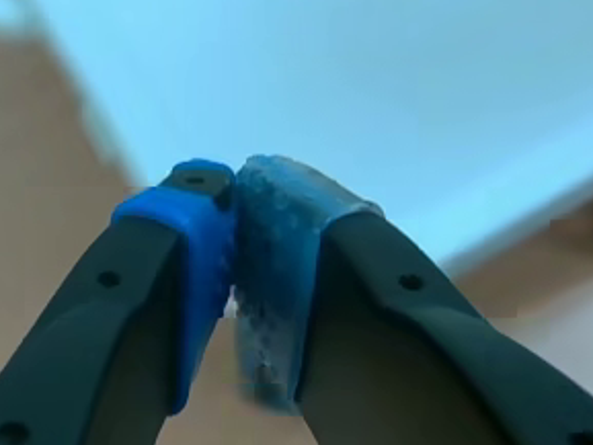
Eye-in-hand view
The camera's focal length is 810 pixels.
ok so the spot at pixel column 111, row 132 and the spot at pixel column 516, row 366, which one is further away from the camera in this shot The spot at pixel column 111, row 132
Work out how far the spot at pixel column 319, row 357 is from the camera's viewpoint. 11.1 cm
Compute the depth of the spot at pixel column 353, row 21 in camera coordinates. 36.3 cm
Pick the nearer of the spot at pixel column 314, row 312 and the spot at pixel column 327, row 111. The spot at pixel column 314, row 312
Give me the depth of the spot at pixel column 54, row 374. 7.6 cm
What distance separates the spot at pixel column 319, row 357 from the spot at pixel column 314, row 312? 0.6 cm
